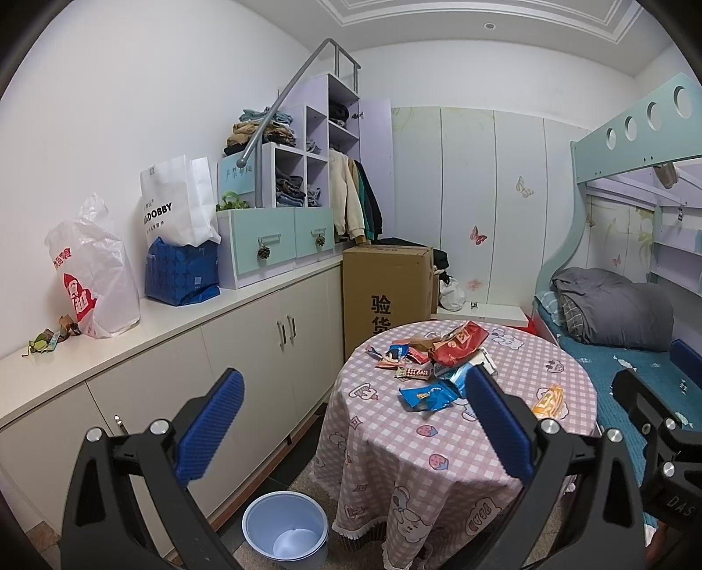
depth of the point at (432, 158)
Use millimeters. Just the number.
Answer:
1698
Under 800 millimetres from the camera, the point at (560, 176)? Yes or no?
Answer:
no
The stiff white paper bag located at (176, 206) and the point at (560, 176): distance (millimeters)? Just the number.
Answer:
2206
depth from camera for the stiff white paper bag located at (176, 206)
Use millimeters. Just the number.
Answer:
702
Which of the two, the point at (228, 406) or the point at (506, 158), is further from the camera?
Answer:
point at (506, 158)
What's the depth of the point at (202, 212) in this frame (millimeters)? Just the number.
Answer:
752
I'm trying to figure out if the point at (313, 296) or the point at (370, 429) is closer to the camera. Which?
Answer:
point at (370, 429)
